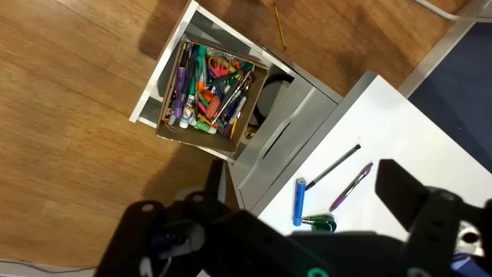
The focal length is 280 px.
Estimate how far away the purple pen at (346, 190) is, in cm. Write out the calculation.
True span ≈ 13.9 cm
Edge pixels: (329, 210), (372, 163)
Apparent span = sqrt((372 - 329)^2 + (210 - 163)^2) = 64 px
Depth = focal length * true span / apparent span = 280 * 13.9 / 64 = 60.8 cm
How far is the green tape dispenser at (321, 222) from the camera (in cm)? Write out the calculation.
True span ≈ 7.5 cm
Edge pixels: (301, 222), (335, 222)
Apparent span = 335 - 301 = 34 px
Depth = focal length * true span / apparent span = 280 * 7.5 / 34 = 61.8 cm
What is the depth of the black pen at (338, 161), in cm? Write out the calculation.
True span ≈ 13.6 cm
Edge pixels: (305, 189), (359, 145)
Apparent span = sqrt((359 - 305)^2 + (189 - 145)^2) = 70 px
Depth = focal length * true span / apparent span = 280 * 13.6 / 70 = 54.4 cm
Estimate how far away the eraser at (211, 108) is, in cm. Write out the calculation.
True span ≈ 5.9 cm
Edge pixels: (207, 117), (218, 96)
Apparent span = sqrt((218 - 207)^2 + (117 - 96)^2) = 24 px
Depth = focal length * true span / apparent span = 280 * 5.9 / 24 = 68.8 cm
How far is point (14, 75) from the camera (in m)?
1.03
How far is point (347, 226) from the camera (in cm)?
66.7
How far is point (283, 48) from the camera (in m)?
1.17
